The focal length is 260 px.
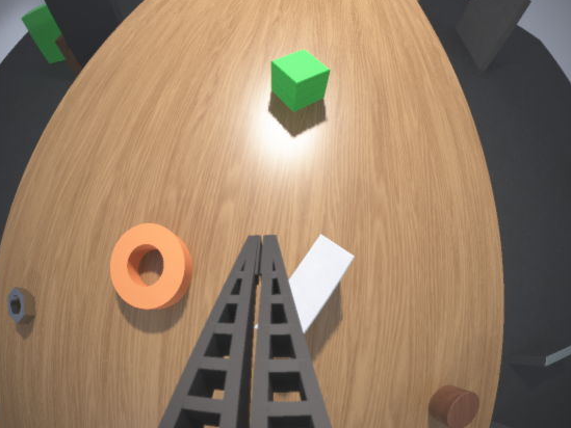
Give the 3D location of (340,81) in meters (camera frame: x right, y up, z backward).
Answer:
(0.062, 0.148, -0.265)

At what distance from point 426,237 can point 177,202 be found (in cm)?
21.7

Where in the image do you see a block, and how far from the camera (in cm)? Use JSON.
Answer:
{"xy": [317, 278], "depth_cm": 15.4}

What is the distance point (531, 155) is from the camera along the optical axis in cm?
137.4

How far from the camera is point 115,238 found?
196 mm

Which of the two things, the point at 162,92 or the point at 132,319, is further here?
the point at 162,92

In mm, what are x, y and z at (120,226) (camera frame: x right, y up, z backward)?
(-145, -13, -200)

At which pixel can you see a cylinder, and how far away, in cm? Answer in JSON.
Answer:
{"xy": [453, 406], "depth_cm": 13.1}

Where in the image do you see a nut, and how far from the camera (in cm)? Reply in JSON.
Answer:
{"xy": [26, 305], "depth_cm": 15.4}

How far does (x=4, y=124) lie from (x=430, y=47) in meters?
3.021

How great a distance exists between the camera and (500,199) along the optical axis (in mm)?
1220

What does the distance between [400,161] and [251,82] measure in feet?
0.579

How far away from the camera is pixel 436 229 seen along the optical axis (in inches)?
8.29

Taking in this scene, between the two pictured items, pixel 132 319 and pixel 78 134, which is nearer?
pixel 132 319

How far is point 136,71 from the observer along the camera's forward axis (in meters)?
0.266

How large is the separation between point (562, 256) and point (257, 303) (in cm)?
219.6

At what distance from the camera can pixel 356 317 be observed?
7.27 inches

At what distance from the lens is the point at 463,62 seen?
5.483ft

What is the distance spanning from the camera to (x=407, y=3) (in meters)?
0.370

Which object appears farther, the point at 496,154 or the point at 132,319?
the point at 496,154
